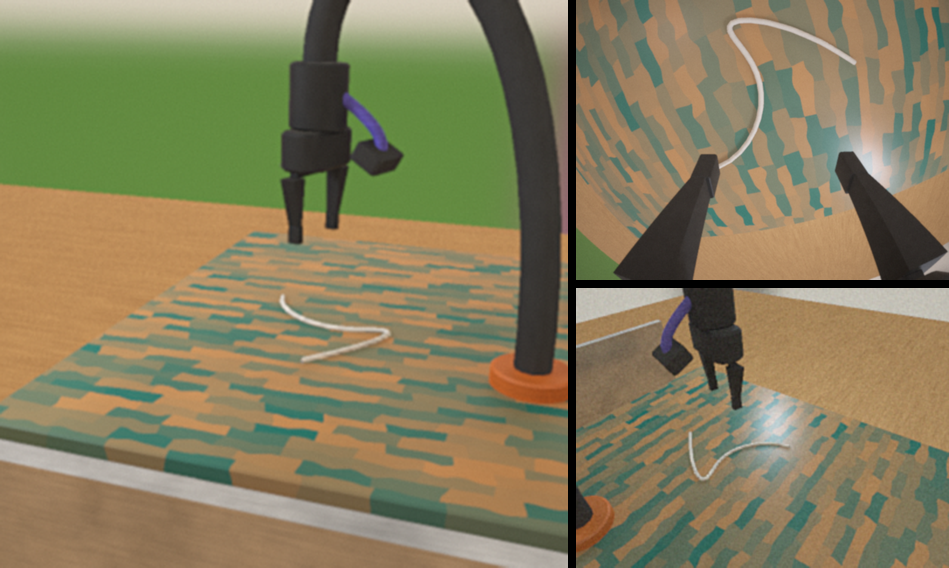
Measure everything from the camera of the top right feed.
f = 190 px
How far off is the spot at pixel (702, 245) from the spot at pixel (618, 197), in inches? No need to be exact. 81 inches
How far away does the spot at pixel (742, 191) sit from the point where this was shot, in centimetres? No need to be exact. 30 centimetres
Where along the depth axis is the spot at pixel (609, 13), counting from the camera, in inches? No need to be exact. 6 inches
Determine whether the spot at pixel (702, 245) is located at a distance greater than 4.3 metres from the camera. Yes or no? no
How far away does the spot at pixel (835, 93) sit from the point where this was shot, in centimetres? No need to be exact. 22 centimetres
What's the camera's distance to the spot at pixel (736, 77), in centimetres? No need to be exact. 21 centimetres
